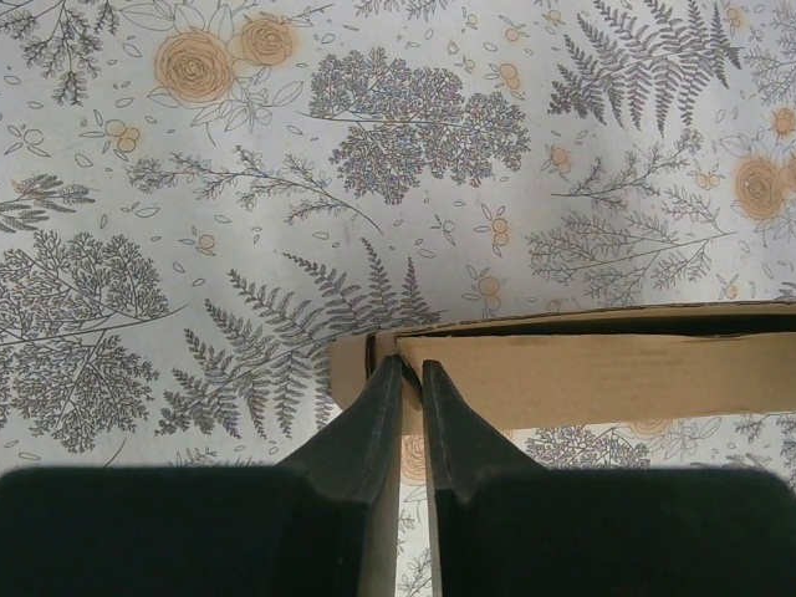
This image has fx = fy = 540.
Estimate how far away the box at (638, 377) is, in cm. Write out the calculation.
Real size ≈ 3.9 cm
Endpoints: (634, 307), (641, 420)
Size in pixels = √((641 − 634)² + (420 − 307)²) = 113 px
Depth = focal length × real size / size in pixels = 540 × 3.9 / 113 = 18.6 cm
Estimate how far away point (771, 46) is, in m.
0.379
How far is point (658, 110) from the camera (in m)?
0.351
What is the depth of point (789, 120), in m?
0.378
